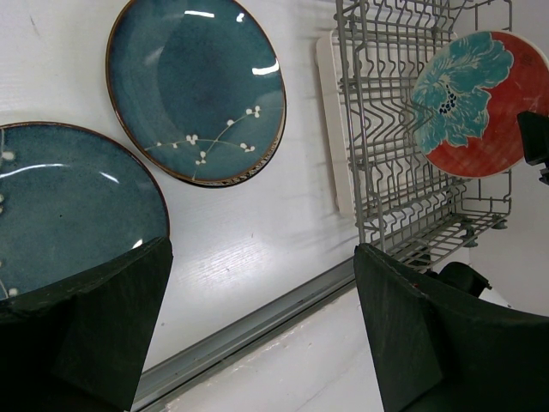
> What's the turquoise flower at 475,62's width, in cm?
11.9 cm
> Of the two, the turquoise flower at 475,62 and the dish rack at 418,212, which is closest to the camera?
the turquoise flower
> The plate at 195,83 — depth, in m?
0.385 m
